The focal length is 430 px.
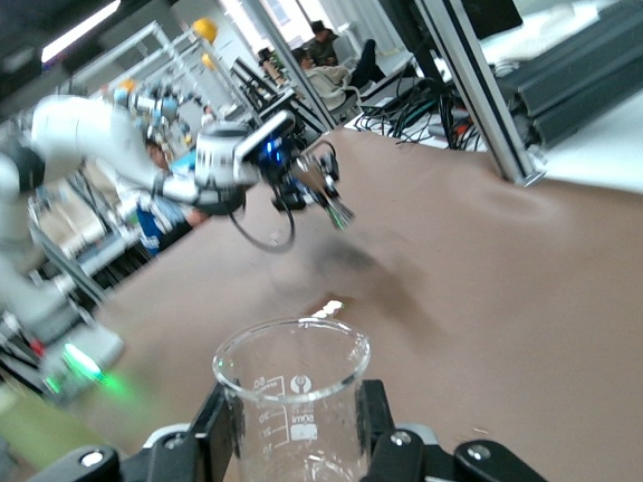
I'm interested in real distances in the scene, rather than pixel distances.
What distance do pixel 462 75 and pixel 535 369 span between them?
41.0 cm

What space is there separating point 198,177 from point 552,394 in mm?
582

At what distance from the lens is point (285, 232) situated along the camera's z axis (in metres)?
1.137

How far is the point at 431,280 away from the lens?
62.3cm

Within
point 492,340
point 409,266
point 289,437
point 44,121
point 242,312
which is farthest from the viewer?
point 242,312

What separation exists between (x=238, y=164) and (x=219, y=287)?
19.63 inches

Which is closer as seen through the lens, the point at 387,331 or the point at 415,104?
the point at 387,331

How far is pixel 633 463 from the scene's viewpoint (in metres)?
0.313

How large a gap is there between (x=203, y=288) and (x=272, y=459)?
42.14 inches

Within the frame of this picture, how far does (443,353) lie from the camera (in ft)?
1.648

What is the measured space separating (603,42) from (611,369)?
0.558 meters

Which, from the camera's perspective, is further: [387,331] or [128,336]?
[128,336]

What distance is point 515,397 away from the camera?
1.336 ft

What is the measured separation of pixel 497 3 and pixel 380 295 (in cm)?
70.7

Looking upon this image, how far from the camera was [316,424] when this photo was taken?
13.1 cm

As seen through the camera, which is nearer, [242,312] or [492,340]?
[492,340]

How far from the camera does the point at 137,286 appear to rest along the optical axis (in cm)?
157.9

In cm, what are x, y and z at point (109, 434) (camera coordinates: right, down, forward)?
(-39.7, 36.4, 81.0)

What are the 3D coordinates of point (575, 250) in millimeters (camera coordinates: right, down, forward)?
(304, 11, 508)

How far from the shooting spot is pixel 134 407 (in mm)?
837

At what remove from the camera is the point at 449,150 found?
0.944 meters

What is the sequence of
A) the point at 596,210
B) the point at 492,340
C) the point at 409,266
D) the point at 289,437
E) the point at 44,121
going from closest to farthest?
the point at 289,437 → the point at 492,340 → the point at 596,210 → the point at 409,266 → the point at 44,121

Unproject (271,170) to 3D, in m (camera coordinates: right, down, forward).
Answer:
(-0.076, -0.109, 0.668)
